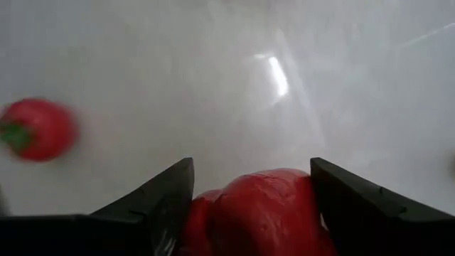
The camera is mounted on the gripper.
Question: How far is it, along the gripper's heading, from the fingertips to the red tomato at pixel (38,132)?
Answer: 122 millimetres.

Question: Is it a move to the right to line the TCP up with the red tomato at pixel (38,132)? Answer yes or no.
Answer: No.

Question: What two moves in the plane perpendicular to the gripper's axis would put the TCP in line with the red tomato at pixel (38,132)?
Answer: Left by 205 millimetres, down by 29 millimetres.

